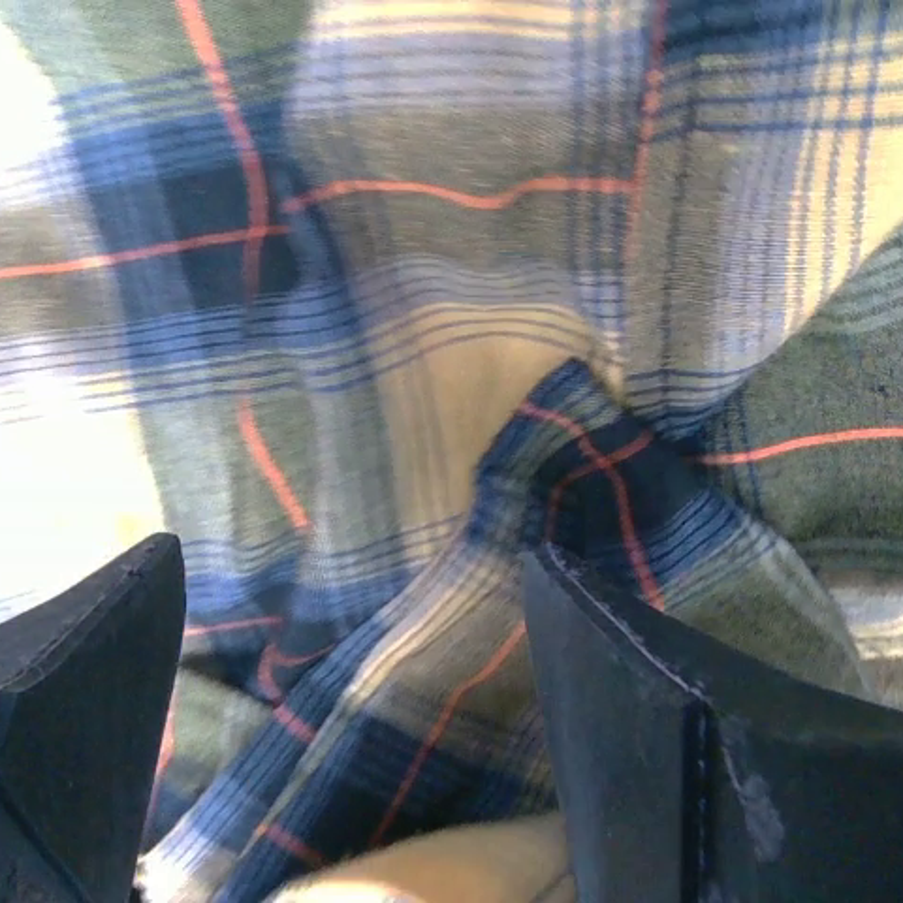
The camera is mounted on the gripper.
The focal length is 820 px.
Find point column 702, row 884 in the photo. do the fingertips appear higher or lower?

higher

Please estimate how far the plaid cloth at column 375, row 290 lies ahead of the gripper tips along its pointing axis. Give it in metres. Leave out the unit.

0.042

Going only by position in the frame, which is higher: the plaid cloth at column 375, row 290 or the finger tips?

the plaid cloth at column 375, row 290

